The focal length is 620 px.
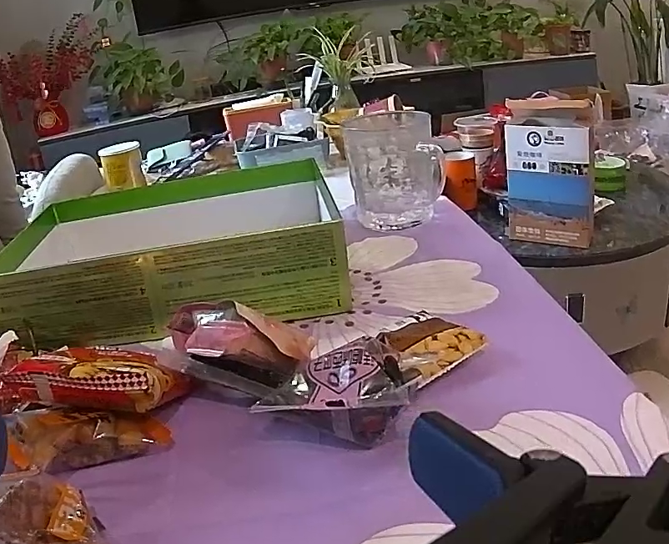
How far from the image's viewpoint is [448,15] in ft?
8.89

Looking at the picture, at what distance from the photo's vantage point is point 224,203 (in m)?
0.60

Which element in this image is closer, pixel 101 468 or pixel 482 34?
pixel 101 468

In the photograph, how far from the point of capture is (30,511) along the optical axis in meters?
0.23

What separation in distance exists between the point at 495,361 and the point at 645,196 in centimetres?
94.8

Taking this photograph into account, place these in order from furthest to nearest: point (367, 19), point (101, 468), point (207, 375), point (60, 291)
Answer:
1. point (367, 19)
2. point (60, 291)
3. point (207, 375)
4. point (101, 468)

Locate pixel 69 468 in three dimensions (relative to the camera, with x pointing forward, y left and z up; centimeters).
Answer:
(29.2, 13.5, -10.4)

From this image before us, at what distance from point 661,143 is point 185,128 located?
209.8 cm

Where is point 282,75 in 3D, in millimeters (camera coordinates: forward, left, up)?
(2653, 212, 868)

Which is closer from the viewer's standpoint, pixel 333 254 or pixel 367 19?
pixel 333 254

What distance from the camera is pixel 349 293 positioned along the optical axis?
439 mm

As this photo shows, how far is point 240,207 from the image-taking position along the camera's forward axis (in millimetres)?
603

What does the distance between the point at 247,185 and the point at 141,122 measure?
6.950 ft

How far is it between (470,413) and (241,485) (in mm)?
125

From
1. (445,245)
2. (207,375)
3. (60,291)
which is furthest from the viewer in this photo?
(445,245)

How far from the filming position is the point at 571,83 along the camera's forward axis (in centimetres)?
281.9

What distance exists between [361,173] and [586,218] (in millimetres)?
515

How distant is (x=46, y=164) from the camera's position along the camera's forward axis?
8.145ft

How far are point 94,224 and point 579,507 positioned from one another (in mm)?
588

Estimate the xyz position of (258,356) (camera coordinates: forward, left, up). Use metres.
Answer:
(0.327, 0.040, -0.045)

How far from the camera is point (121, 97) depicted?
2534 millimetres

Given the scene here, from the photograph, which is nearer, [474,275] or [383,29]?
[474,275]

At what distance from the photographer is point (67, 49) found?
8.048 feet
